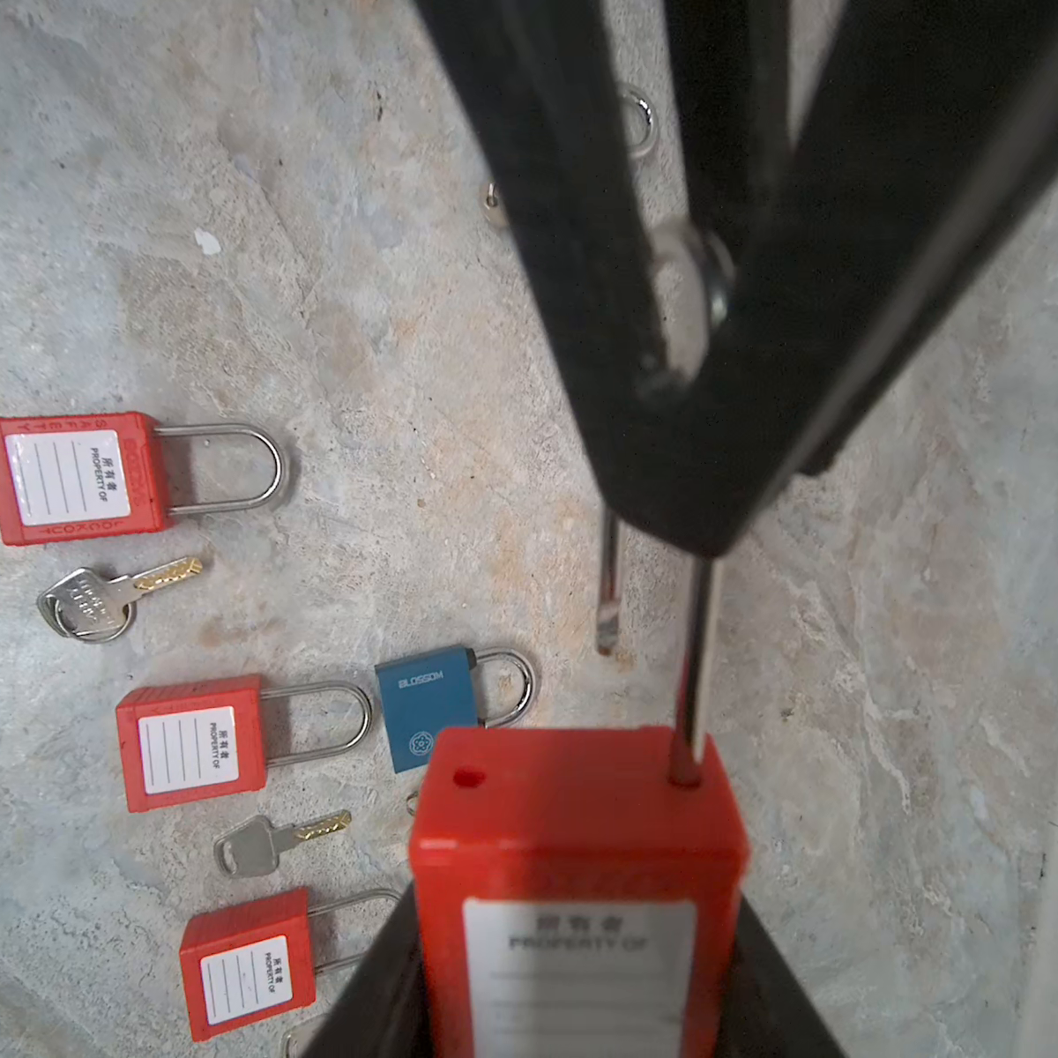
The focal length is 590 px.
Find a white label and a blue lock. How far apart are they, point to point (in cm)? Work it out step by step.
White label: at (577, 972), depth ≈ 7.1 cm
Blue lock: at (424, 685), depth ≈ 25.2 cm
Difference across the image ≈ 5.8 cm
Depth difference = 25.2 − 7.1 = 18.1 cm
Distance = √(difference across the image² + depth difference²) = √(5.8² + 18.1²) = 19.0 cm
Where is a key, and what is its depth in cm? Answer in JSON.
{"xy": [248, 850], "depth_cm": 24.8}
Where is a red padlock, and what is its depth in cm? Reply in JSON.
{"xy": [78, 482], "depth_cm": 19.7}
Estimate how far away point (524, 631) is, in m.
0.28
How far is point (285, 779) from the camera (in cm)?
25.1
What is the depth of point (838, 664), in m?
0.36
